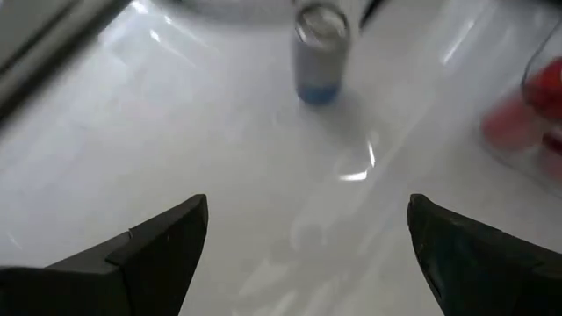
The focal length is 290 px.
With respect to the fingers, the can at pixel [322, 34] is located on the right.
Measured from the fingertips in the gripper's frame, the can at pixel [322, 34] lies 1.2 inches right, 3.0 inches up and 8.6 inches forward.
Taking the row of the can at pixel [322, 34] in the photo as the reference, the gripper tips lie below it.
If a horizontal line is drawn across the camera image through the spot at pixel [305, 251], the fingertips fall above it.
